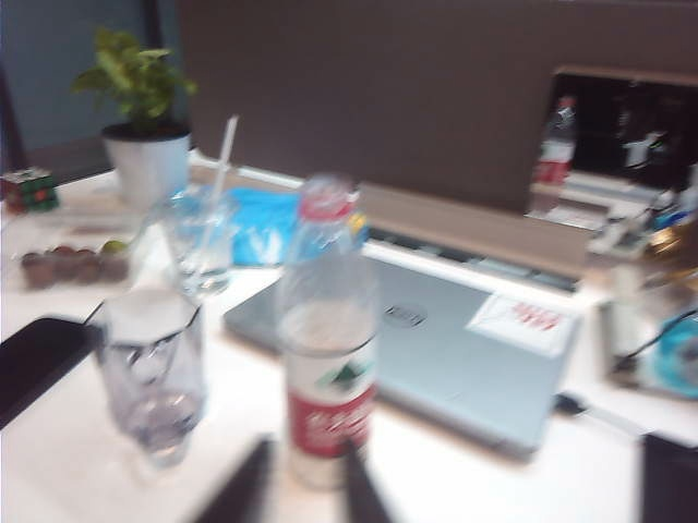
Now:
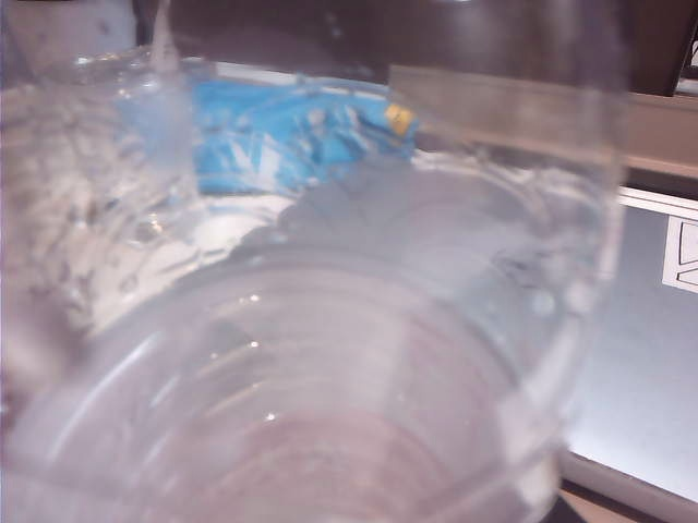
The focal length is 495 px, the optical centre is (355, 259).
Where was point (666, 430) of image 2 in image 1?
[432, 385]
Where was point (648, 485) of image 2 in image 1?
[416, 403]
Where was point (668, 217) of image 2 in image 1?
[489, 294]
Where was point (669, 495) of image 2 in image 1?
[423, 406]
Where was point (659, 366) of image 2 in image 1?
[443, 362]
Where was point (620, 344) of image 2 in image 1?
[430, 352]
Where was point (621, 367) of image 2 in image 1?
[425, 361]
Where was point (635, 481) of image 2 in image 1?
[411, 401]
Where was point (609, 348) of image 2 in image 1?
[424, 353]
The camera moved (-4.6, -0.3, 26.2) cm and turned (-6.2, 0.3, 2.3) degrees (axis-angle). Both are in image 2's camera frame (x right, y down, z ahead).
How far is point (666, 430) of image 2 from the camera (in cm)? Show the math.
Match in image 1: (432, 385)
Lens distortion: small
With the camera's turn undone = (432, 385) rotated by (6.2, -0.3, -2.3) degrees = (432, 326)
Disparity in x = 432 - 666 = -234 px
Pixels from centre = 432 - 355 = 77 px
Depth = (focal length * move right - pixels from centre * move ahead) / disparity = (495 * (-4.6) - 77 * 26.2) / (-234) = (-2277 - 2017.4) / (-234) = -4294.4 / (-234) = 18.4 cm
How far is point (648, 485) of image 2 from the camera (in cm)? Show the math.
Match in image 1: (416, 403)
Lens distortion: small
With the camera's turn undone = (416, 403) rotated by (6.2, -0.3, -2.3) degrees = (416, 344)
Disparity in x = 416 - 648 = -232 px
Pixels from centre = 416 - 355 = 61 px
Depth = (focal length * move right - pixels from centre * move ahead) / disparity = (495 * (-4.6) - 61 * 26.2) / (-232) = (-2277 - 1598.2) / (-232) = -3875.2 / (-232) = 16.7 cm
